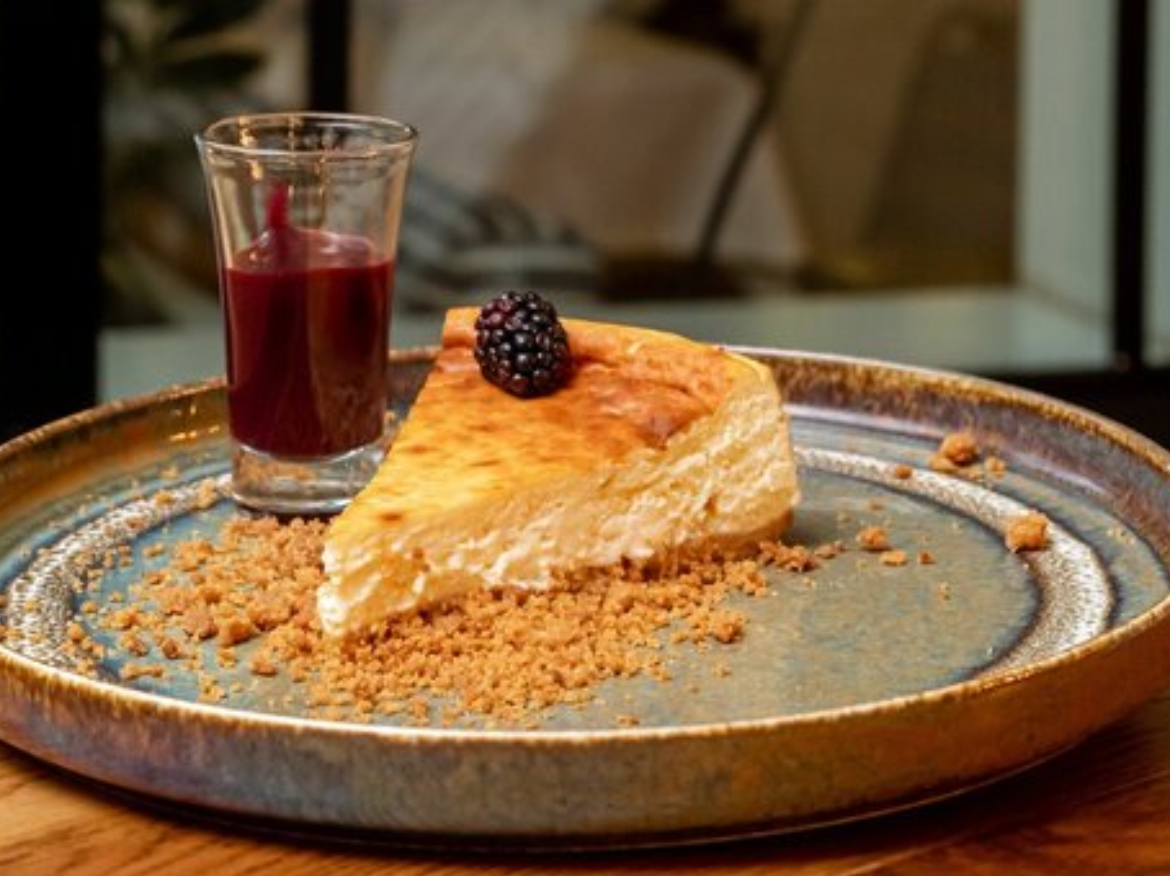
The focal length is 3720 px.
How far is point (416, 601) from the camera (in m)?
0.75
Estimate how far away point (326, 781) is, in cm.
62.4
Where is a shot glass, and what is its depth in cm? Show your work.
Pixel: (305, 295)
Edges: (305, 114), (305, 511)
Span in the image = 511 − 114 = 397 px
Actual span ≈ 8.7 cm
Distance from the camera = focal length × actual span / span in the image = 3720 × 8.7 / 397 = 81.5 cm
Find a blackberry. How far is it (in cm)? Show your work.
Pixel: (521, 343)
Edges: (496, 297), (547, 392)
Span in the image = √((547 − 496)² + (392 − 297)²) = 108 px
Actual span ≈ 2.3 cm
Distance from the camera = focal length × actual span / span in the image = 3720 × 2.3 / 108 = 79.2 cm
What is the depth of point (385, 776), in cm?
62.2
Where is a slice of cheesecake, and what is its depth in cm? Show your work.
Pixel: (563, 475)
Edges: (326, 542), (779, 408)
Span in the image = √((779 − 326)² + (542 − 408)²) = 472 px
Actual span ≈ 9.9 cm
Distance from the camera = focal length × actual span / span in the image = 3720 × 9.9 / 472 = 78.0 cm
